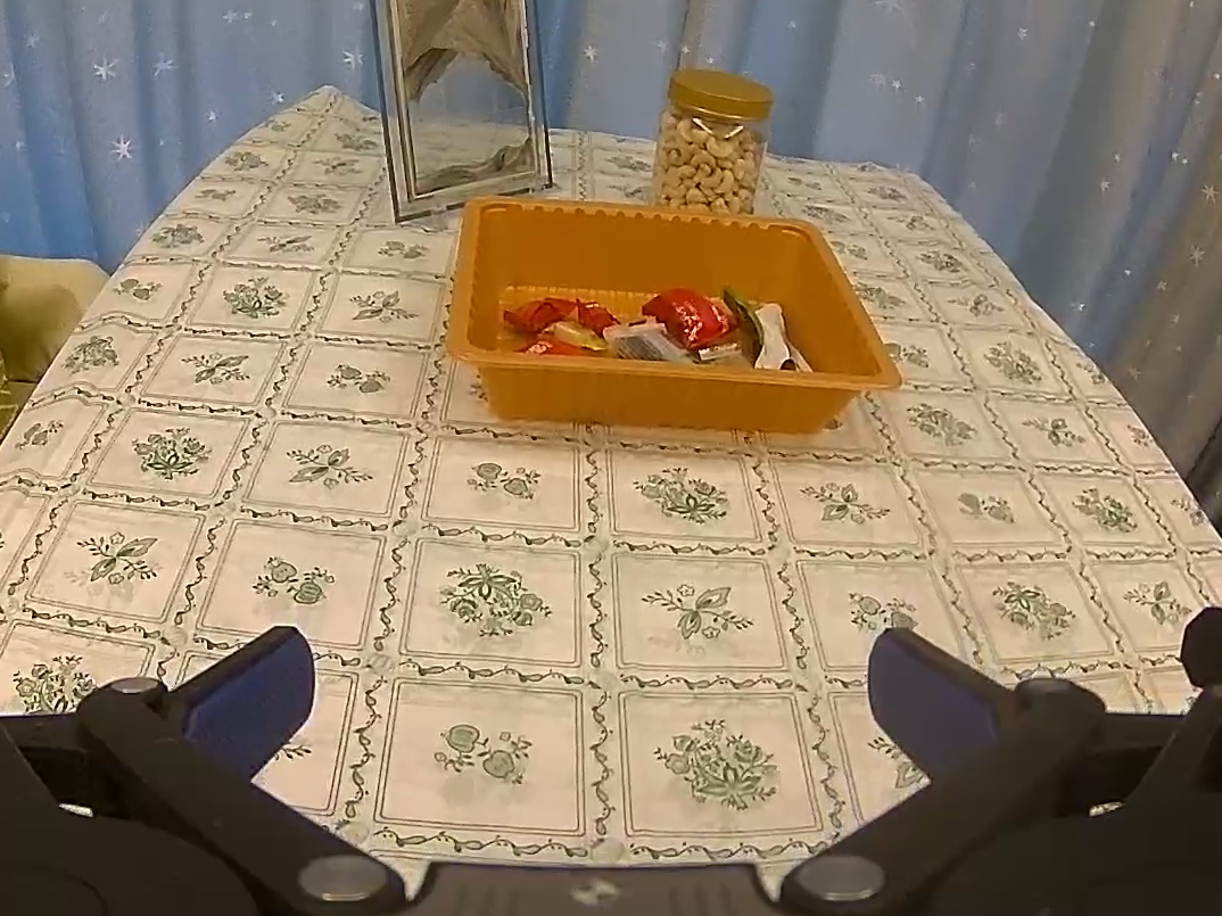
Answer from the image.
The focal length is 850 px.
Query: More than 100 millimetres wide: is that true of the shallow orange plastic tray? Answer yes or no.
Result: yes
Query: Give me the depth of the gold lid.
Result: ~693 millimetres
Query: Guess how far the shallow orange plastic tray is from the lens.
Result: ~634 millimetres
